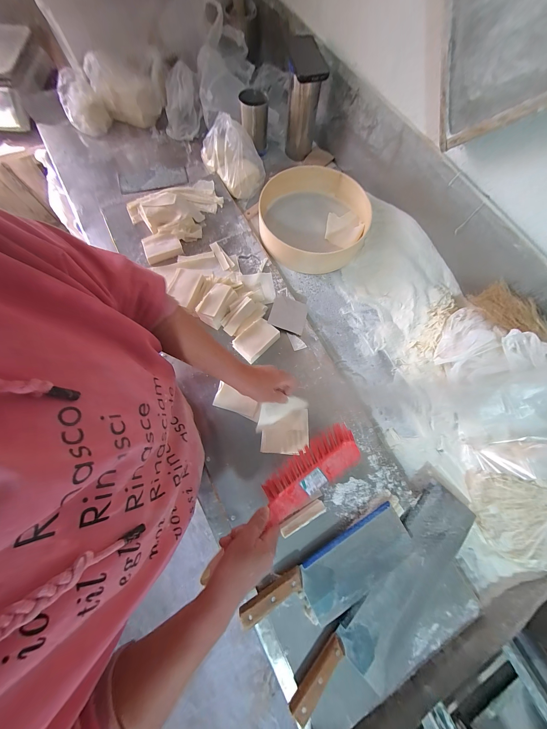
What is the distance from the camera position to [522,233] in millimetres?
475

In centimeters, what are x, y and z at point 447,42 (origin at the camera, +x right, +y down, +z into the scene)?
(30.0, -55.6, 41.1)

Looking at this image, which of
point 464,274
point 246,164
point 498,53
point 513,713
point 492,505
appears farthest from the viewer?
point 513,713

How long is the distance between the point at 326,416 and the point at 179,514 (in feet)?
1.094

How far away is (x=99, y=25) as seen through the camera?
546 millimetres

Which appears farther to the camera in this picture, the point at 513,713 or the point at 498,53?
the point at 513,713

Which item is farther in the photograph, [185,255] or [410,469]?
[185,255]

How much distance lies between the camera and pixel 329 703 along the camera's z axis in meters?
0.393

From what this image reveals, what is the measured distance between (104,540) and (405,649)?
0.569m

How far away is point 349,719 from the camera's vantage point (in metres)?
0.389

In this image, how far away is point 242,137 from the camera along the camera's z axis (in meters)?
0.656

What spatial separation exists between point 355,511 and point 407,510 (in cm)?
10.8

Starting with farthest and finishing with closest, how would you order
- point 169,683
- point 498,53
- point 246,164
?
1. point 246,164
2. point 498,53
3. point 169,683

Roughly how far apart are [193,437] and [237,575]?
0.187 m

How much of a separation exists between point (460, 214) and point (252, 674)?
1.877 metres

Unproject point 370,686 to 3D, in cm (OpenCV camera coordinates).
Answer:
(16.2, 53.7, 39.7)

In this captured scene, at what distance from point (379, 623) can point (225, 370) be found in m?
0.527

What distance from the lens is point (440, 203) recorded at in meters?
0.577

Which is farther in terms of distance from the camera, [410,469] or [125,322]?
[410,469]

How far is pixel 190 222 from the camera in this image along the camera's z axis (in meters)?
0.626

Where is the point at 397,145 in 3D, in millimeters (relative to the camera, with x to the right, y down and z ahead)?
(321, -568, 616)

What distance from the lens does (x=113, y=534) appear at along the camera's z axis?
202 millimetres

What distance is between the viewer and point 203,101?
70.6cm
